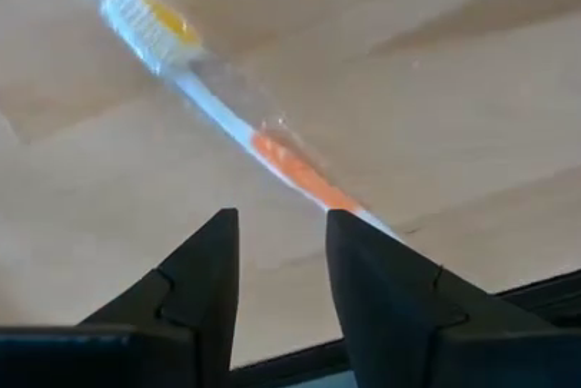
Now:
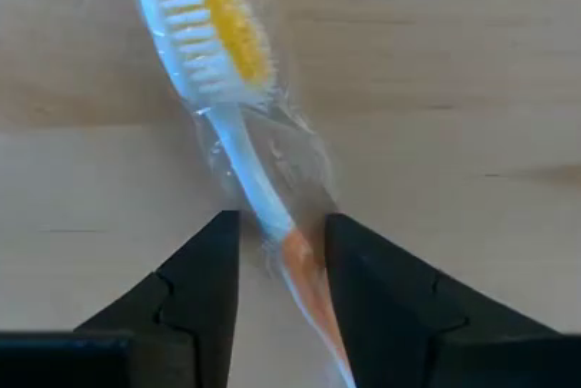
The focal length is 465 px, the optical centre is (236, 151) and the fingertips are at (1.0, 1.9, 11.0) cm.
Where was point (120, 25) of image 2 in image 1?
[111, 47]
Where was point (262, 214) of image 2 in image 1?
[230, 128]
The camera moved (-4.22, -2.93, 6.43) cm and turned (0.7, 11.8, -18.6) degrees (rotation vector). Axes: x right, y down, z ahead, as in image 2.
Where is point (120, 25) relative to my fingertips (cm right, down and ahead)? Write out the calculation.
Same point in image 1: (111, 47)
Lens distortion: small
Corrected for the turn = (111, 47) rotated by (-0.7, -11.8, 18.6) degrees = (46, -7)
Shift in x = 46 - 120 = -74 px
Pixels from centre = 46 - 236 = -190 px
Depth = (focal length × move right - pixels from centre × move ahead) / shift = (465 × (-4.22) - (-190) × 6.43) / (-74) = (-1962.3 - (-1221.7)) / (-74) = -740.6 / (-74) = 10.0 cm
Right of the camera = (x - centre x) × depth / focal length = (120 - 236) × 10.0 / 465 = -2.5 cm
Down from the camera = (y - centre y) × depth / focal length = (25 - 151) × 10.0 / 465 = -2.7 cm
From the fingertips = (right, down, depth) - fingertips = (-2.5, -2.7, 10.0) - (1.0, 1.9, 11.0) = (-3.5, -4.6, -1.0) cm
Would closing now pinch that exact spot? no
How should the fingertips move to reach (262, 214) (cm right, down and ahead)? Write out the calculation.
Same point in image 1: (230, 128)
Lens distortion: small
Corrected for the turn = (230, 128) rotated by (-0.7, -11.8, 18.6) degrees = (141, 117)
Shift in x = 141 - 262 = -121 px
Pixels from centre = 141 - 236 = -95 px
Depth = (focal length × move right - pixels from centre × move ahead) / shift = (465 × (-4.22) - (-95) × 6.43) / (-121) = (-1962.3 - (-610.85)) / (-121) = -1351.45 / (-121) = 11.2 cm
Right of the camera = (x - centre x) × depth / focal length = (262 - 236) × 11.2 / 465 = 0.6 cm
Down from the camera = (y - centre y) × depth / focal length = (214 - 151) × 11.2 / 465 = 1.5 cm
From the fingertips = (right, down, depth) - fingertips = (0.6, 1.5, 11.2) - (1.0, 1.9, 11.0) = (-0.4, -0.4, 0.2) cm
Would closing now pinch that exact spot? yes
